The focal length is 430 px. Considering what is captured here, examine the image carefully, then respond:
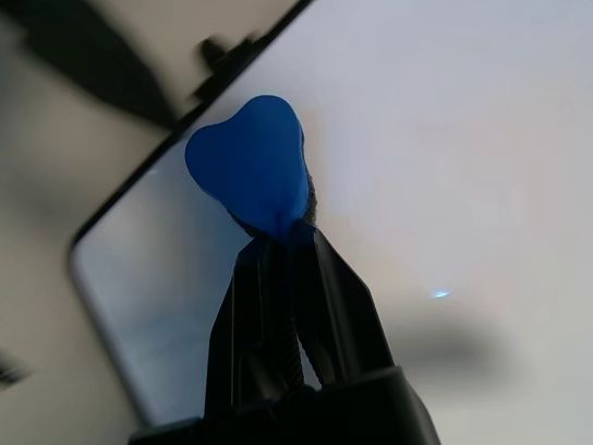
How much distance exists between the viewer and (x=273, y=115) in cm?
13.0

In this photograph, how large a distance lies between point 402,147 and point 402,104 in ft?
0.057

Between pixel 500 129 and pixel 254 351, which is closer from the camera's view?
pixel 254 351

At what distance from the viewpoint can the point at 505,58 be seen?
6.33 inches

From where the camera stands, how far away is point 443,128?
0.545 feet

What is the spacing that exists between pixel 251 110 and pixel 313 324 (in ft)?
0.236

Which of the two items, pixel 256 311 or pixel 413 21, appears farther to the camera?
pixel 413 21

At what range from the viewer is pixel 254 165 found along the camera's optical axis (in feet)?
0.424

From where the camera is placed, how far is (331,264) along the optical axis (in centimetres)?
10.3

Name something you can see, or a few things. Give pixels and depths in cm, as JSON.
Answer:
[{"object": "blue eraser", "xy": [247, 160], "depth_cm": 13.0}]

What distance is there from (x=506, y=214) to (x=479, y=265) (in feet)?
0.070

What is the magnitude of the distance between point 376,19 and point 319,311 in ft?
0.435

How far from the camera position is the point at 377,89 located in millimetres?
172

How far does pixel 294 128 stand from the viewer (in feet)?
0.426

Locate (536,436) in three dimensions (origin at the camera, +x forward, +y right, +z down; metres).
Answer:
(0.160, 0.086, 0.077)

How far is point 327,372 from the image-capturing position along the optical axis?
3.31 inches

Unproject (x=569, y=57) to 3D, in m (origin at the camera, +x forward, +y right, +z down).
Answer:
(0.156, 0.098, -0.059)

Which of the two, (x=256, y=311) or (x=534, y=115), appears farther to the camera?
(x=534, y=115)
